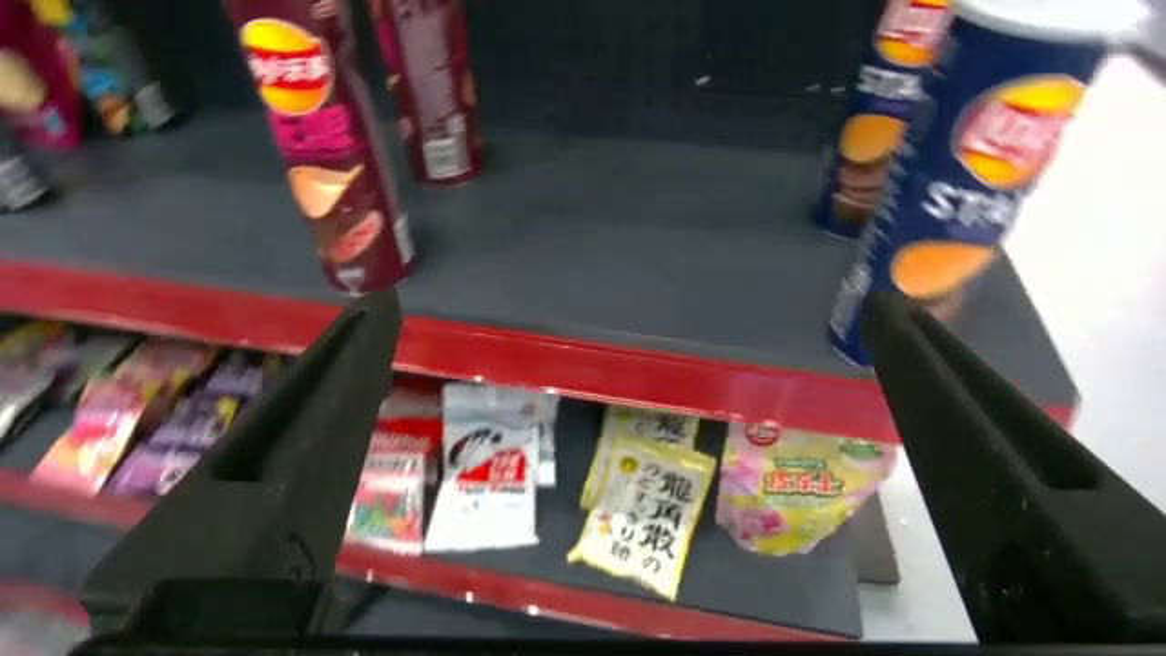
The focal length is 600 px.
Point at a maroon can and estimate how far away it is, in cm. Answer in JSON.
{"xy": [294, 30], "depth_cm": 29.6}
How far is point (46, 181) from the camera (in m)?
0.571
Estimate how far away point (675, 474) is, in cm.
77.6
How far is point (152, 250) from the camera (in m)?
0.484
